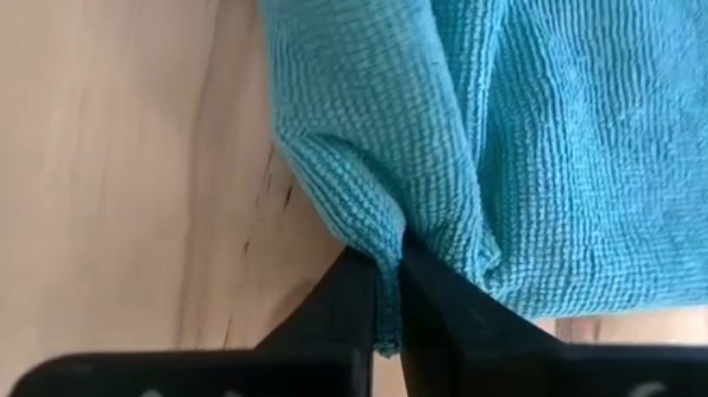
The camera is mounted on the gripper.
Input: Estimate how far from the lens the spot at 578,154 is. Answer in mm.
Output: 120
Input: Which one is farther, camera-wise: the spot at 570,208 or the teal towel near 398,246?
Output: spot at 570,208
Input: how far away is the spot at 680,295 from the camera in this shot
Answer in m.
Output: 0.128
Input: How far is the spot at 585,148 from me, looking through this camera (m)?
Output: 0.122
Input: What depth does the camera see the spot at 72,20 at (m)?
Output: 0.089
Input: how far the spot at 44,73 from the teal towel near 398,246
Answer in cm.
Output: 8.1
